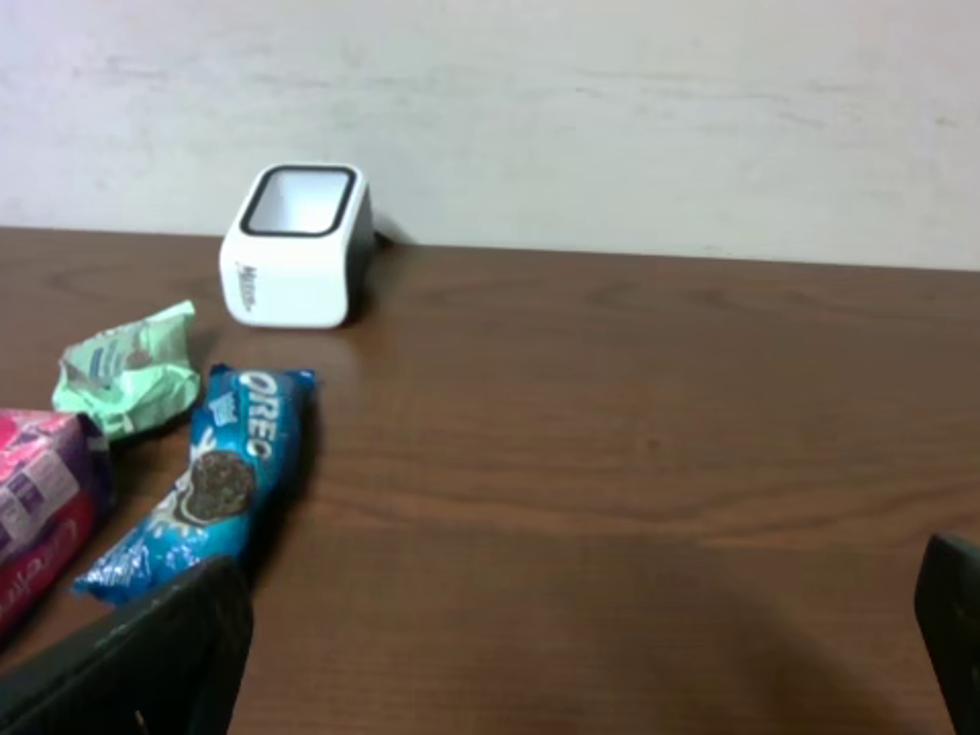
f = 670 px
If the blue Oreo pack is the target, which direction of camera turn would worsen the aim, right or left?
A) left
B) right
B)
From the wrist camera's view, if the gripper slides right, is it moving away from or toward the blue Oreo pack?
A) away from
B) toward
A)
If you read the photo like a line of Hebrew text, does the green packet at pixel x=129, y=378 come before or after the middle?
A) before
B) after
B)
